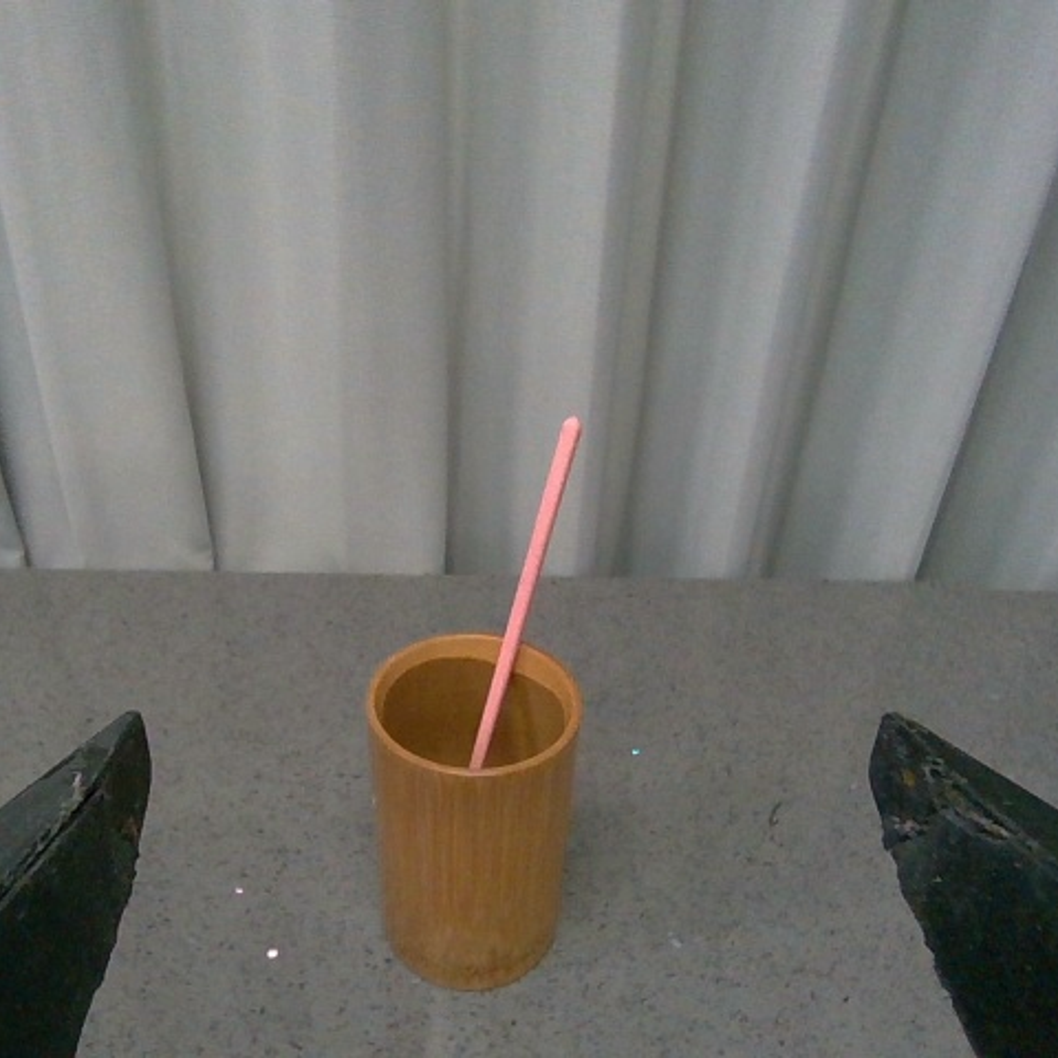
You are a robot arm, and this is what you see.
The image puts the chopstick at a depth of 35.6 cm.
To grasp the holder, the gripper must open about 7.4 cm.
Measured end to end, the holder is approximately 14.7 cm.
